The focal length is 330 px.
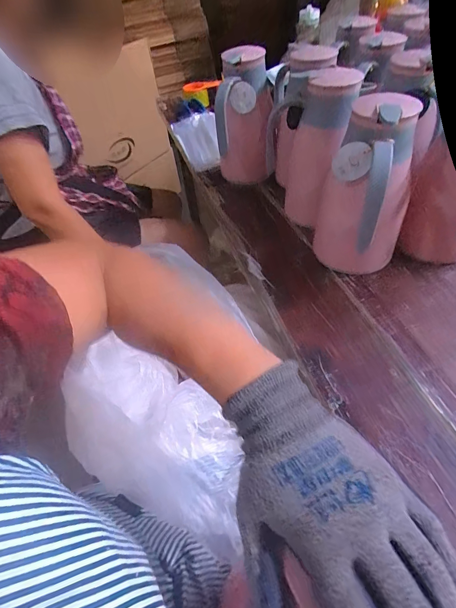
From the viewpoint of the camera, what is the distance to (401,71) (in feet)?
1.80

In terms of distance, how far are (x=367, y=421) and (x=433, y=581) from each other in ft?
0.85

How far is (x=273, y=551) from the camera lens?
7.36 inches

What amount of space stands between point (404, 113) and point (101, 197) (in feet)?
2.42

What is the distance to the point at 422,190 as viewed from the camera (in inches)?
21.56

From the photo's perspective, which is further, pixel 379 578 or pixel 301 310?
pixel 301 310

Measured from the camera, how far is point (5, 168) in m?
0.70

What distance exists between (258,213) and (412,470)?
615 mm

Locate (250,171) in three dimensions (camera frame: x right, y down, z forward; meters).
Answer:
(0.062, -0.372, 0.927)

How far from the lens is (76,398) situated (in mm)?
512

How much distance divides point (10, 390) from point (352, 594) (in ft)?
0.72

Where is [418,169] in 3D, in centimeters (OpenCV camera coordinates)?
(30.8, -21.8, 53.7)

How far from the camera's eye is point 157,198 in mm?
1210

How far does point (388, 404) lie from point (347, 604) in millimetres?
310

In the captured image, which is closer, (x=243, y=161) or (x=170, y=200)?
(x=243, y=161)

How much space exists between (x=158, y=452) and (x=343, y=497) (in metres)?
0.26

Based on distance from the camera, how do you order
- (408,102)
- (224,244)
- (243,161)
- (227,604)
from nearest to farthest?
1. (227,604)
2. (408,102)
3. (243,161)
4. (224,244)

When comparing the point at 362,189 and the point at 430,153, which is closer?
the point at 362,189

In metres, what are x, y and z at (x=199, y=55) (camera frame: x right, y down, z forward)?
(-0.192, -1.696, 2.261)

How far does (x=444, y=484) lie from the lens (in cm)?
36.5

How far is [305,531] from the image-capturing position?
0.579 ft

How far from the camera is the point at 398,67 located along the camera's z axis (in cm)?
54.5

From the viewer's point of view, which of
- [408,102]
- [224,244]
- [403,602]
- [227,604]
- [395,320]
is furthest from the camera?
[224,244]
